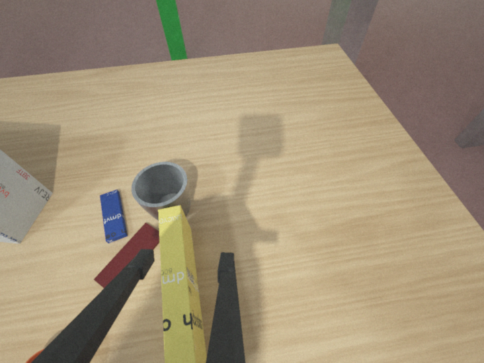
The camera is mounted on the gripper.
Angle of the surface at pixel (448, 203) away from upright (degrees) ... 90°
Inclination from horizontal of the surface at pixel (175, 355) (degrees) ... 0°
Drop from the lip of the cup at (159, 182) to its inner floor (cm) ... 6 cm
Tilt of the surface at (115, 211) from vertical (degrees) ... 90°
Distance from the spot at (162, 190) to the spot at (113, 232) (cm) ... 8 cm
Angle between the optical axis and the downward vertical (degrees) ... 35°
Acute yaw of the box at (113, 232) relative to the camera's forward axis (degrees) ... 22°
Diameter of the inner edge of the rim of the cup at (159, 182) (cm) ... 6 cm
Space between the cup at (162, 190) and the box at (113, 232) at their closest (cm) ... 3 cm
